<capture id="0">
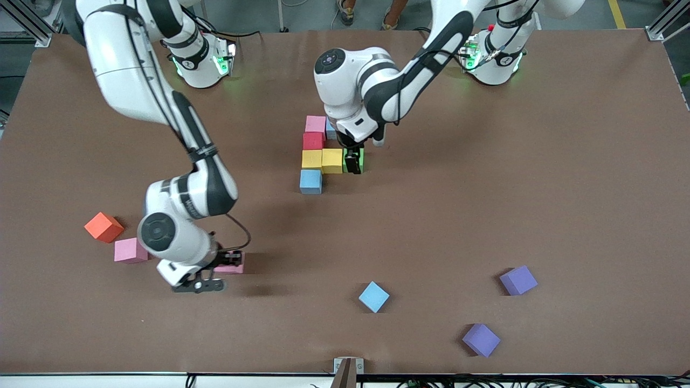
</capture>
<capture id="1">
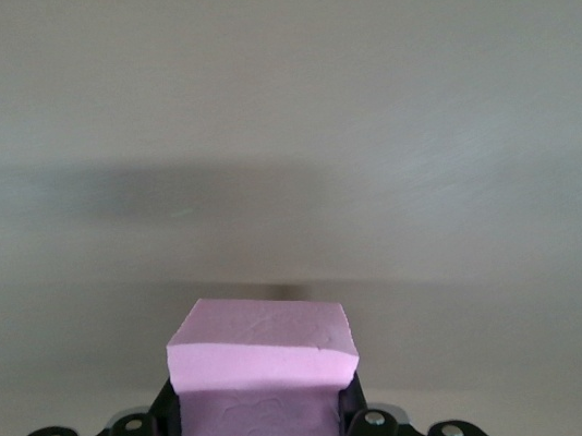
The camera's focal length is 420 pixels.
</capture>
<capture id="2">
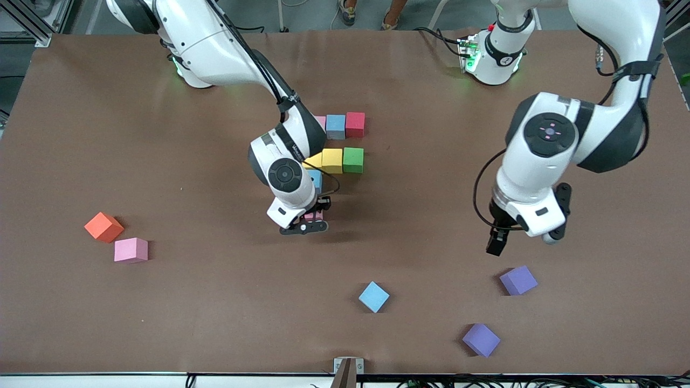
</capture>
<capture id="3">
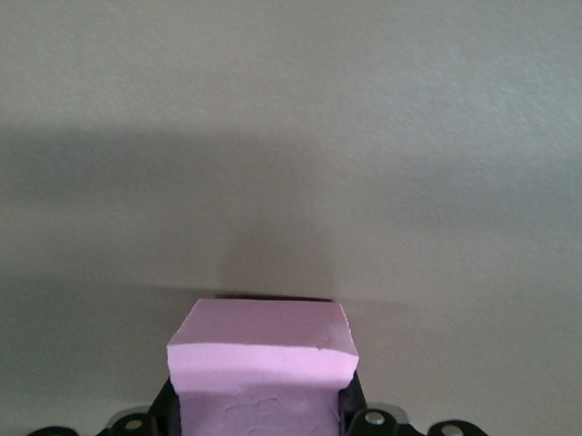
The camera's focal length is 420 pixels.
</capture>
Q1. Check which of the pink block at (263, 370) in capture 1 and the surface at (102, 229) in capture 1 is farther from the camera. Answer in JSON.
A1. {"estimate": "surface at (102, 229) in capture 1"}

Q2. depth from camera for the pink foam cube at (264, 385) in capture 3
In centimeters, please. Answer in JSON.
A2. {"estimate_cm": 12.4}

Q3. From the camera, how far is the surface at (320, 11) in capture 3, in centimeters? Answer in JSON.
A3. {"estimate_cm": 17.1}

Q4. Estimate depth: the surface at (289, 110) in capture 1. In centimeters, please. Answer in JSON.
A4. {"estimate_cm": 22.2}

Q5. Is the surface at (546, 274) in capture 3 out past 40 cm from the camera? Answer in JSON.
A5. {"estimate": false}

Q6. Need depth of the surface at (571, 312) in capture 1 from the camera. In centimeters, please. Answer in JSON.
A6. {"estimate_cm": 22.8}

